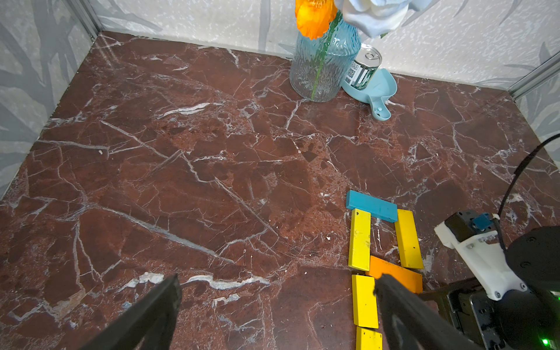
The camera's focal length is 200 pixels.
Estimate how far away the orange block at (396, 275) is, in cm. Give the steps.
Real span: about 8.8 cm
Edges: (369, 265), (422, 285)
Span in the image = sqrt((422 - 369)^2 + (285 - 265)^2) = 57 px
Distance from the camera = focal length * real span / span in the image = 200 * 8.8 / 57 = 30.9 cm
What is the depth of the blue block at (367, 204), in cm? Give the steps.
Real span: about 9.4 cm
Edges: (346, 198), (397, 214)
Span in the image = sqrt((397 - 346)^2 + (214 - 198)^2) = 53 px
Distance from the camera = focal length * real span / span in the image = 200 * 9.4 / 53 = 35.5 cm
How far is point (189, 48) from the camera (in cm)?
45.5
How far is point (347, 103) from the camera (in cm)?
46.5
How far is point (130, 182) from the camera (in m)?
0.313
